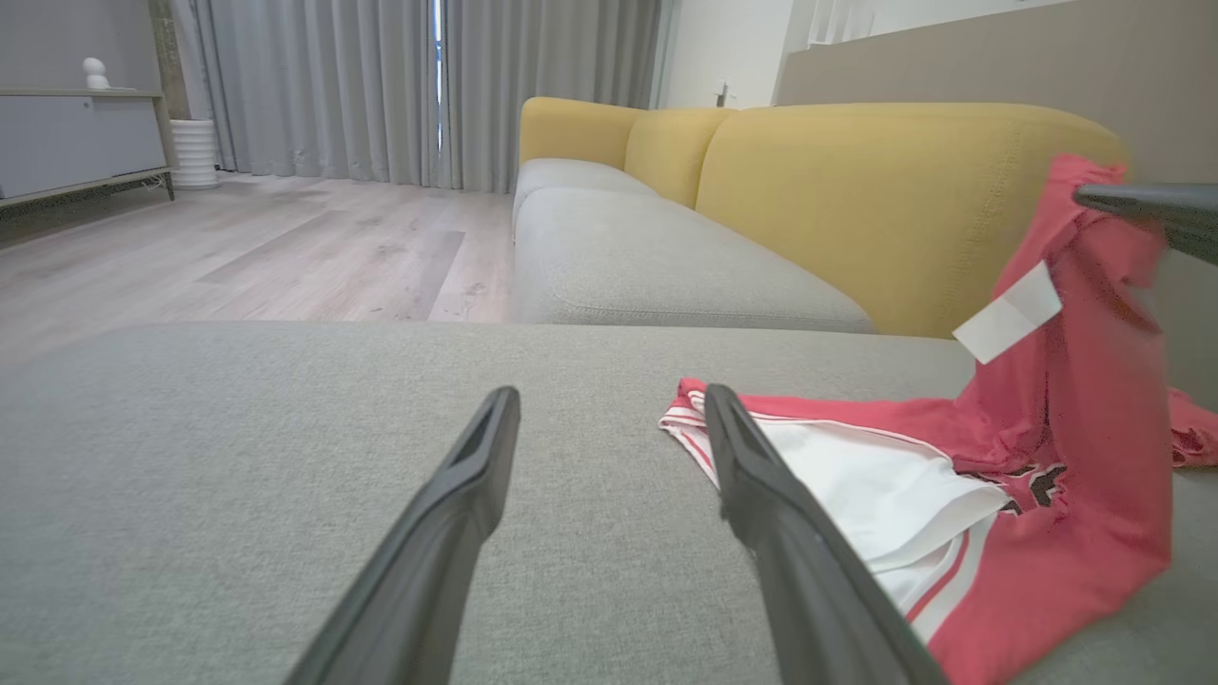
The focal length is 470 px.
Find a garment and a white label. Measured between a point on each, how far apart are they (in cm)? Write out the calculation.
Garment: pixel (1054, 429), depth: about 26.3 cm
White label: pixel (1025, 305), depth: about 25.0 cm
Difference in the image plane: about 7.8 cm
Depth difference = 26.3 - 25.0 = 1.3 cm
Straight-line distance = sqrt(difference in the image plane^2 + depth difference^2) = sqrt(7.8^2 + 1.3^2) = 7.9 cm
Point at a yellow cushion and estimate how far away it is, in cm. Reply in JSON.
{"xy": [886, 191], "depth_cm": 79.6}
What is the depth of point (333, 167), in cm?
326.3
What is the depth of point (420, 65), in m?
3.081
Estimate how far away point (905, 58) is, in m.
1.134
